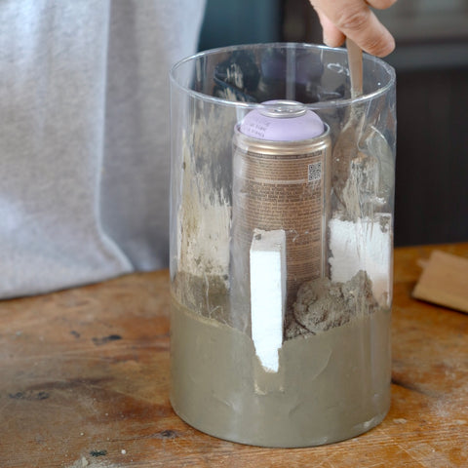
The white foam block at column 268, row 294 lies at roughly 80.6 centimeters from the camera.
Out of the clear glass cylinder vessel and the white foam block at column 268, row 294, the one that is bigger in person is the clear glass cylinder vessel.
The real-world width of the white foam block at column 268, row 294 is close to 2.3 centimeters.
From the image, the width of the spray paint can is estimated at 6.3 centimeters.
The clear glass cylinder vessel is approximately 15.1 centimeters in width.
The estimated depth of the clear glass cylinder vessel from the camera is 80.3 centimeters.
